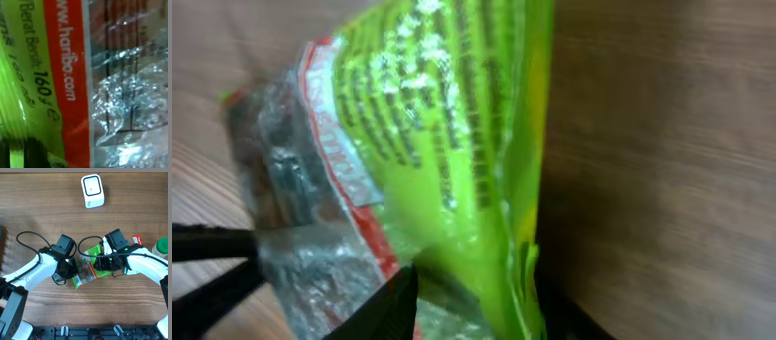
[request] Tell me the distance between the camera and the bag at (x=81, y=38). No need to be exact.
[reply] approx. 71mm
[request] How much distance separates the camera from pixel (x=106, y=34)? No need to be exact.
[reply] approx. 73mm
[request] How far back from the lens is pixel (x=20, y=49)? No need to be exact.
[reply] approx. 68mm
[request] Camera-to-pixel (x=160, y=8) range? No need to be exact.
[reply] approx. 76mm
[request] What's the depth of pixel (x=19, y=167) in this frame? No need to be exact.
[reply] approx. 89mm
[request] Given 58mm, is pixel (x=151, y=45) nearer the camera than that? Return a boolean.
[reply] false
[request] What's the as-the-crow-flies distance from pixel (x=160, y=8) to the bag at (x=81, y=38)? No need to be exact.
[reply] approx. 24mm
